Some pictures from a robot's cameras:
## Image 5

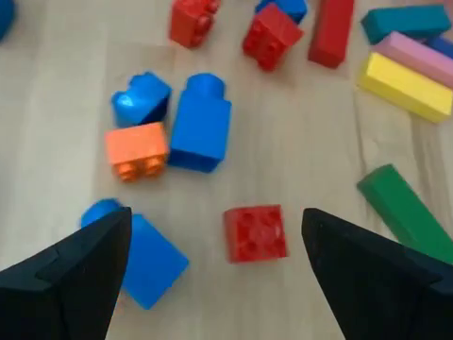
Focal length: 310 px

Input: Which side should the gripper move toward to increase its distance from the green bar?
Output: Left
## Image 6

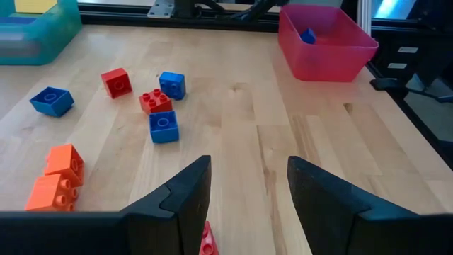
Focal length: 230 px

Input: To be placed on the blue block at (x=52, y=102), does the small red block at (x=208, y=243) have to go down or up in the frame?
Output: Up
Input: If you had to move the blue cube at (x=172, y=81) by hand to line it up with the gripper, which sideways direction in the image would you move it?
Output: Right
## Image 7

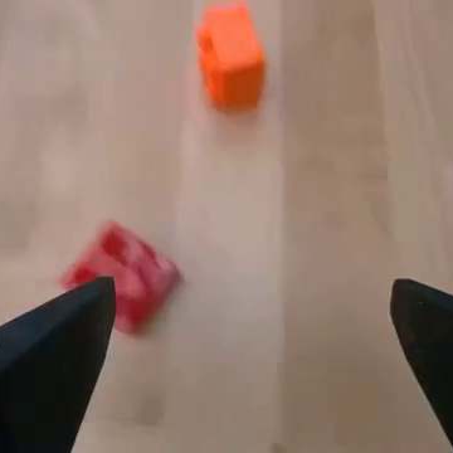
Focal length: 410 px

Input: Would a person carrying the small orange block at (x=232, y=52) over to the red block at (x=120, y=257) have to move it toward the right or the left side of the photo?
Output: Left
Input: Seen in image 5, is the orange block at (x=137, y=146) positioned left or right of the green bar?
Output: Left
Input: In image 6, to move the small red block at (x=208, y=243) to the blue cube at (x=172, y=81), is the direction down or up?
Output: Up
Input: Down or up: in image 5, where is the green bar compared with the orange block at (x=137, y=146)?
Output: Down
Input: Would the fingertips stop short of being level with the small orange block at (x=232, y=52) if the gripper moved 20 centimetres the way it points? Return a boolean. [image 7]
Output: False
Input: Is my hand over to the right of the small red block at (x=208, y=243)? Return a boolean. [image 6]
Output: True
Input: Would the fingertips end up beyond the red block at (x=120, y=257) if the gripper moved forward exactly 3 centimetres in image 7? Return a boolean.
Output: False
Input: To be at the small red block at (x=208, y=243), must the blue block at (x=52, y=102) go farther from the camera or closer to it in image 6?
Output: Closer
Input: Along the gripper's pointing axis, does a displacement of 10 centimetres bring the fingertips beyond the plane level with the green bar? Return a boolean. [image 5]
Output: True
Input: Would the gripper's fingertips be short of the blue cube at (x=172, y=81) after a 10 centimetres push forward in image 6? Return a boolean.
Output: True
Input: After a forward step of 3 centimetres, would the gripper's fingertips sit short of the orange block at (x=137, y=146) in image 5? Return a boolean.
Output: True
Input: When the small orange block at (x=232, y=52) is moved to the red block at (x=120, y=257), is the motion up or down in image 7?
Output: Down
